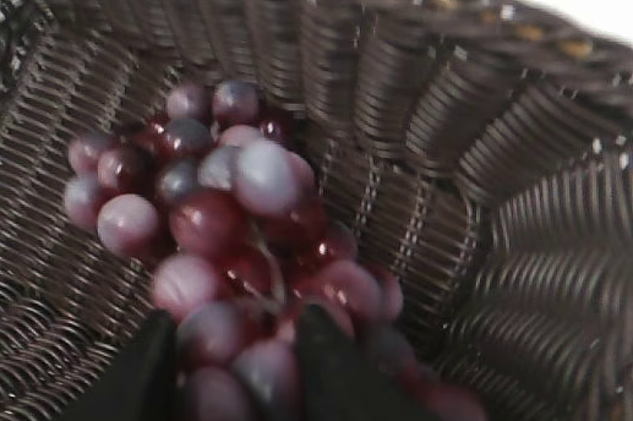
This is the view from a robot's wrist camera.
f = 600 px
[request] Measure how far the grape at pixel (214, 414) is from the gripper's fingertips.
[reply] 0.8 inches
